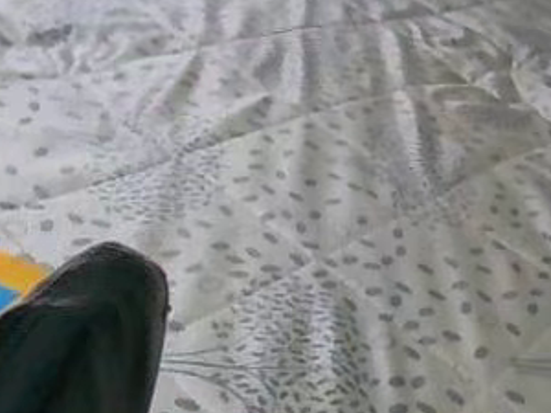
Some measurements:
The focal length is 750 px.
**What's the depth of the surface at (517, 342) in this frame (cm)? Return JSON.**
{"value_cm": 32.7}

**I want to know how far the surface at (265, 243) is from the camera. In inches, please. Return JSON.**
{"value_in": 13.7}

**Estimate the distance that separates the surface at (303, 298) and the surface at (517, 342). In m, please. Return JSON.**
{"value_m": 0.100}

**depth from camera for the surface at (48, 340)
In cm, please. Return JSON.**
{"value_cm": 7.2}

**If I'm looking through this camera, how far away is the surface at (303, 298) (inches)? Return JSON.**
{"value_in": 12.6}

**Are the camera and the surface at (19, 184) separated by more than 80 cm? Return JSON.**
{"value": false}

